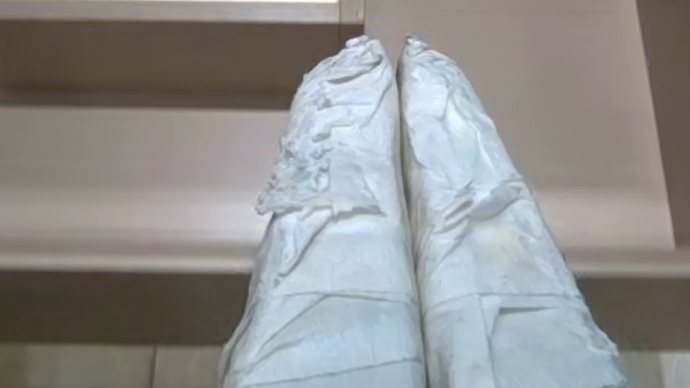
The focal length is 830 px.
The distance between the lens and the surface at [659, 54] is 700 mm.
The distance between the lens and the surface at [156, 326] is 597 mm.
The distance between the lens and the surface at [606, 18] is 743 mm.
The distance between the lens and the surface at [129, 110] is 705 mm.
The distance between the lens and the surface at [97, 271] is 449 mm.
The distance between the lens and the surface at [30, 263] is 445 mm.
